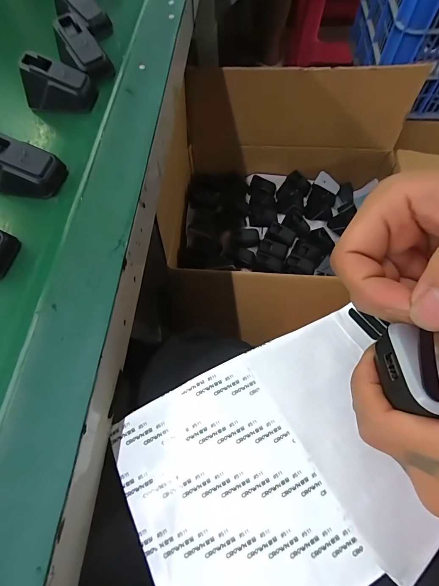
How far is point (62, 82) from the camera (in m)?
0.314
